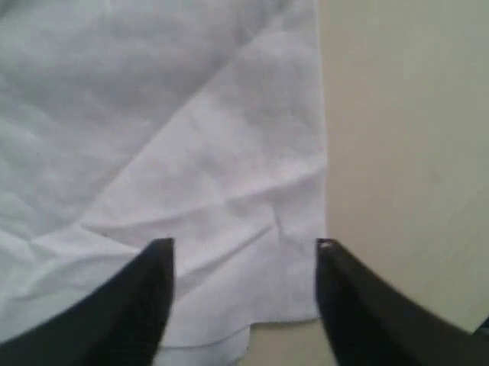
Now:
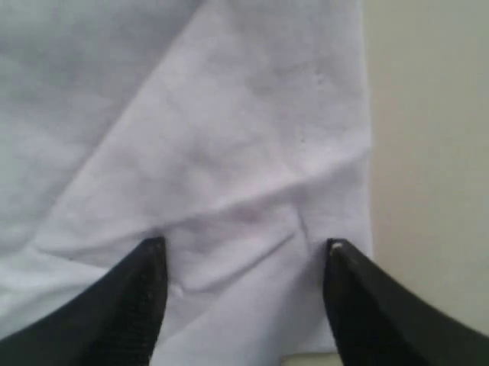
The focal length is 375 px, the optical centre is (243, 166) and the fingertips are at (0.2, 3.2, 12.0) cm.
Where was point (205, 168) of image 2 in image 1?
[212, 174]
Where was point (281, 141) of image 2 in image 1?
[265, 158]
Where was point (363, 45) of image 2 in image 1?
[323, 99]
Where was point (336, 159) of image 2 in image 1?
[303, 173]
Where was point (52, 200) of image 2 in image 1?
[97, 189]
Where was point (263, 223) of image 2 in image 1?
[249, 217]
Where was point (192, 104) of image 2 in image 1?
[205, 128]
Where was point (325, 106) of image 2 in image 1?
[296, 136]
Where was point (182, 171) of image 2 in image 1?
[196, 175]
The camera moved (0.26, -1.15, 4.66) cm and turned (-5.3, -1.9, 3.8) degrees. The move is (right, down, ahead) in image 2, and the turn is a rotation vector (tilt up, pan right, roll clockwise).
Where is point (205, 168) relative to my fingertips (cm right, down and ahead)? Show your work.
In image 1: (212, 174)
Lens distortion: small
Without the rotation = (212, 174) rotated by (5.3, 1.9, -3.8) degrees = (224, 141)
Shift in y = 141 − 168 = -27 px
Pixels from centre = 141 − 166 = -25 px
Depth = (focal length × move down − pixels from centre × move ahead) / shift = (375 × (-1.15) − (-25) × 4.66) / (-27) = (-431.25 − (-116.5)) / (-27) = -314.75 / (-27) = 11.7 cm
Right of the camera = (x − centre x) × depth / focal length = (205 − 243) × 11.7 / 375 = -1.2 cm
Down from the camera = (y − centre y) × depth / focal length = (168 − 166) × 11.7 / 375 = 0.1 cm
From the fingertips = (right, down, depth) − fingertips = (-1.2, 0.1, 11.7) − (0.2, 3.2, 12.0) = (-1.4, -3.1, -0.3) cm
Would closing now pinch that exact spot? no
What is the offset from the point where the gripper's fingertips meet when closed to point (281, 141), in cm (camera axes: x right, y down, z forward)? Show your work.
In image 1: (265, 158)
Lens distortion: small
Without the rotation = (265, 158) rotated by (5.3, 1.9, -3.8) degrees = (276, 121)
Shift in y = 121 − 141 = -20 px
Pixels from centre = 121 − 166 = -45 px
Depth = (focal length × move down − pixels from centre × move ahead) / shift = (375 × (-1.15) − (-45) × 4.66) / (-20) = (-431.25 − (-209.7)) / (-20) = -221.55 / (-20) = 11.1 cm
Right of the camera = (x − centre x) × depth / focal length = (281 − 243) × 11.1 / 375 = 1.1 cm
Down from the camera = (y − centre y) × depth / focal length = (141 − 166) × 11.1 / 375 = -0.7 cm
From the fingertips = (right, down, depth) − fingertips = (1.1, -0.7, 11.1) − (0.2, 3.2, 12.0) = (0.9, -3.9, -0.9) cm
Would closing now pinch that exact spot? no
